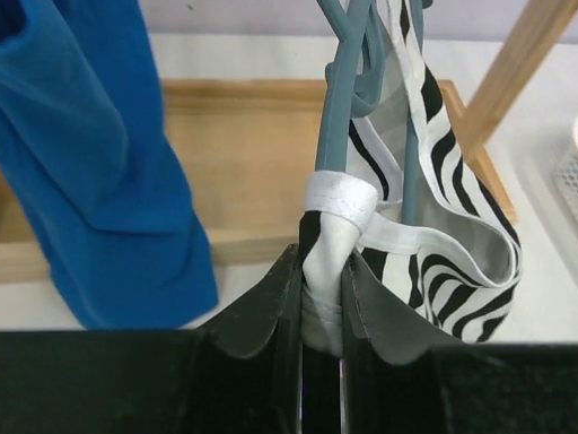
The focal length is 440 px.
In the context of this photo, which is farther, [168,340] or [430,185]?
[430,185]

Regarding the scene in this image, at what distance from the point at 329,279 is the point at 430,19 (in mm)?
734

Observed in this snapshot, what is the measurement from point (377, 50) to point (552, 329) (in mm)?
436

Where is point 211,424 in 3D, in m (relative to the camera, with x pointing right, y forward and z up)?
(-0.007, 0.044, -0.020)

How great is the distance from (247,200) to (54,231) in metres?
0.22

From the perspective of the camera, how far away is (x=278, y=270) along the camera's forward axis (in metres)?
0.12

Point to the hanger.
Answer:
[334,119]

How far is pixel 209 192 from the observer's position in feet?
1.71

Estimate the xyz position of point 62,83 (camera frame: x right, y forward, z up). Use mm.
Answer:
(-117, 232, 69)

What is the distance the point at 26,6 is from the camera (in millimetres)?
186

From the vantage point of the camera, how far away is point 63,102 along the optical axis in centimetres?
24.7

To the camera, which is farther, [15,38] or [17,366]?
[15,38]

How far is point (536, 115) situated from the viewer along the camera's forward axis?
663 millimetres

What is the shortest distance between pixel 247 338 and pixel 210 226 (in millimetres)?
429

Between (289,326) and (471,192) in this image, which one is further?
(471,192)

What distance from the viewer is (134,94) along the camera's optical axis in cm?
38.2

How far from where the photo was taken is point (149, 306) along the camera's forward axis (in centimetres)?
42.2

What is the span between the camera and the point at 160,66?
641 mm
